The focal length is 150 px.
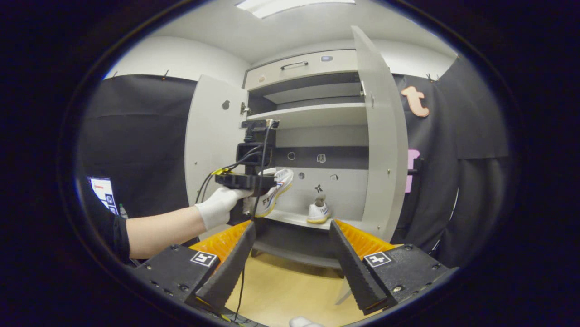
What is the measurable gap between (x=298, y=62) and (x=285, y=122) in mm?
308

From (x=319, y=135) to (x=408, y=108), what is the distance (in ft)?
2.235

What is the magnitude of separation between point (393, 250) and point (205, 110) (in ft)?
1.806

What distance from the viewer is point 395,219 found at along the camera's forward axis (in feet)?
0.471

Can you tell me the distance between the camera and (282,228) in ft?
2.580

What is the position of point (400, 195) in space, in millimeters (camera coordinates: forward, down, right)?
(142, 40, 137)

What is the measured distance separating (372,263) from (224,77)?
183.3 centimetres

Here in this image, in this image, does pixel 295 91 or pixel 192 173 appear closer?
pixel 192 173

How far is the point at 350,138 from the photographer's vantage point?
0.649 metres

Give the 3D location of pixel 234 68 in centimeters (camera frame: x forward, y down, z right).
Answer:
(126.1, -133.4, -67.6)

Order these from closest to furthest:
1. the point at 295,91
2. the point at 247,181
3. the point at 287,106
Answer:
1. the point at 247,181
2. the point at 295,91
3. the point at 287,106

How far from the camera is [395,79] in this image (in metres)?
0.659

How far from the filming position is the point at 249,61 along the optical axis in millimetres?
1338

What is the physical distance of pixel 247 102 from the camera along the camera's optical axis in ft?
1.801

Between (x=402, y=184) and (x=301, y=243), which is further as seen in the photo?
(x=301, y=243)

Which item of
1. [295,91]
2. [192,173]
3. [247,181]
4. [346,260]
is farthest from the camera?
[295,91]

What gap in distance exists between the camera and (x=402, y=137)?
5.40 inches

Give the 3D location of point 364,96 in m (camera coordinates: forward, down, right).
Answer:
(0.351, -0.240, 0.220)

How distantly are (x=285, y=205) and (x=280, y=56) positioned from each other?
1.680m

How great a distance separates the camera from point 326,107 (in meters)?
0.411

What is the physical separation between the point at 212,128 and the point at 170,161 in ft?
2.471

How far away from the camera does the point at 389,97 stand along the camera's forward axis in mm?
141
